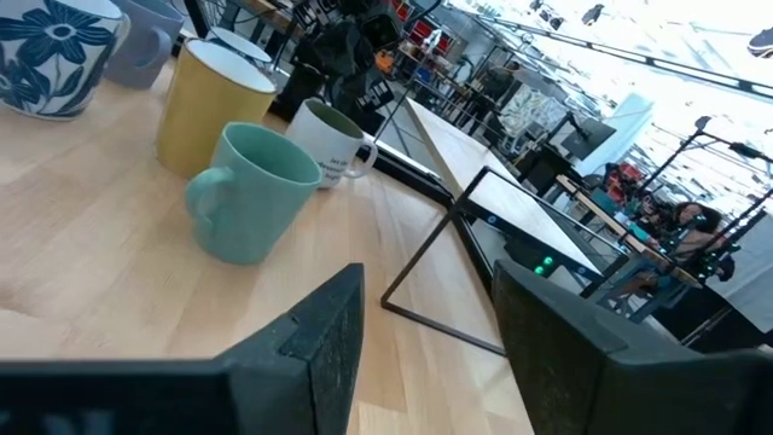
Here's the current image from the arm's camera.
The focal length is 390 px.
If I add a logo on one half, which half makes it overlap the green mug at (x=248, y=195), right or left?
left
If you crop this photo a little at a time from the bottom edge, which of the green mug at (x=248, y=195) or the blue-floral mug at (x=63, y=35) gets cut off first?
the green mug
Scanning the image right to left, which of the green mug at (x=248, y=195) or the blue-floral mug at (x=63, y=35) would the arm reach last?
the blue-floral mug
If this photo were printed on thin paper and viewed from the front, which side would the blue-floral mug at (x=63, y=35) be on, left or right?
left
